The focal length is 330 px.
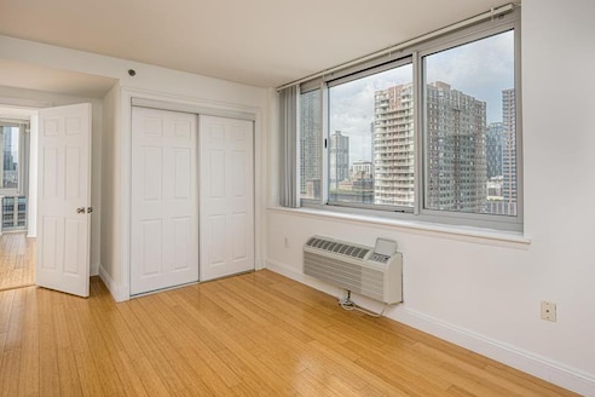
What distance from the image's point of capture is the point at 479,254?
2.46 meters

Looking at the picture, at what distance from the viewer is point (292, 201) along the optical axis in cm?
425

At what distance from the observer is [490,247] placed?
7.88 ft

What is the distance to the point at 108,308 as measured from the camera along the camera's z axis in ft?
10.5

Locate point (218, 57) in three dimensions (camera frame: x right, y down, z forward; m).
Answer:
(-0.79, -1.40, 3.21)

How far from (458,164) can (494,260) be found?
2.67 feet

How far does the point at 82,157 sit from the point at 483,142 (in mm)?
3788

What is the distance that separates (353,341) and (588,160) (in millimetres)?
1930

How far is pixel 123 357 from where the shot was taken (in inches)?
92.8

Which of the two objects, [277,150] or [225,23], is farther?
[277,150]

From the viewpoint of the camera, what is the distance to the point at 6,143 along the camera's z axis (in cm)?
653

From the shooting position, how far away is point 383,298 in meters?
2.86

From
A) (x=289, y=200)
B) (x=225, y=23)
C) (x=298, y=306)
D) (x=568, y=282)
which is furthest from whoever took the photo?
(x=289, y=200)

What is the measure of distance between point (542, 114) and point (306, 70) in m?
2.30

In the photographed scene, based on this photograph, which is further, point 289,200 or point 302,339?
point 289,200

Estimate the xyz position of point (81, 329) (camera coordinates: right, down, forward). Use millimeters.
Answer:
(-1790, 1080, 2740)

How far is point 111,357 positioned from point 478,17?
3585 mm

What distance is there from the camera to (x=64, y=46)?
2.88 m

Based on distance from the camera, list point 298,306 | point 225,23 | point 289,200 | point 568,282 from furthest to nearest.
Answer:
1. point 289,200
2. point 298,306
3. point 225,23
4. point 568,282

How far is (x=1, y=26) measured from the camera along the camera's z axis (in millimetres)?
2436

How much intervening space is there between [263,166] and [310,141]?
2.55 ft

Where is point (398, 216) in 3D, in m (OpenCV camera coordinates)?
(0.95, 0.16, 3.21)

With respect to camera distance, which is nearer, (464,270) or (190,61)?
(464,270)
